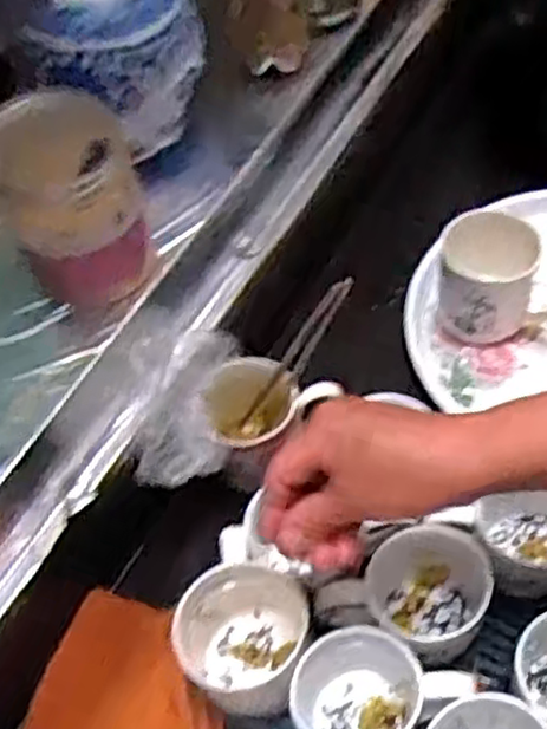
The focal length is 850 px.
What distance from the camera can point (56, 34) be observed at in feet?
1.882

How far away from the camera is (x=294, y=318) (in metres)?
0.840

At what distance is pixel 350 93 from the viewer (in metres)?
0.817

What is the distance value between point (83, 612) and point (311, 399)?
22.4cm

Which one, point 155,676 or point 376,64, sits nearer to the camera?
point 155,676

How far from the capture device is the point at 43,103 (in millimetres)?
527

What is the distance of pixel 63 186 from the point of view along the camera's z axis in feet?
1.762

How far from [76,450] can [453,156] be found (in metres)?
0.575

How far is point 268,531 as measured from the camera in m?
0.433

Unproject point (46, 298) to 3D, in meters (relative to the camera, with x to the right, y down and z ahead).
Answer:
(-0.152, -0.043, 0.605)

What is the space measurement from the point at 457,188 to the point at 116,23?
525 millimetres

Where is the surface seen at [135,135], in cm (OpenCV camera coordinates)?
(-9.4, -15.7, 62.4)

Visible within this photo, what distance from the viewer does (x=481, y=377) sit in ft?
2.342

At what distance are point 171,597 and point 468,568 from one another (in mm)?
377

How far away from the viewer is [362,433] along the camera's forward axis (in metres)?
0.402

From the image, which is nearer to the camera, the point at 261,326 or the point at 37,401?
the point at 37,401

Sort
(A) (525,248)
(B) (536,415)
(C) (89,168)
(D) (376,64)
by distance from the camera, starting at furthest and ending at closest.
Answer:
(D) (376,64) > (A) (525,248) > (C) (89,168) > (B) (536,415)

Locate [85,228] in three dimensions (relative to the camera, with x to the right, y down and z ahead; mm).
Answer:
(-114, -82, 552)

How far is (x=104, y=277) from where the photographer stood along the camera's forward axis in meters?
0.610

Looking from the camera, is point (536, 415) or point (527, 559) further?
point (527, 559)

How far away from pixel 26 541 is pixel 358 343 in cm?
39.9

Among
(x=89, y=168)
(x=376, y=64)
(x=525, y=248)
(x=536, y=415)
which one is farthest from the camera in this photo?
(x=376, y=64)

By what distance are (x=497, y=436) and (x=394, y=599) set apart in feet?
0.806
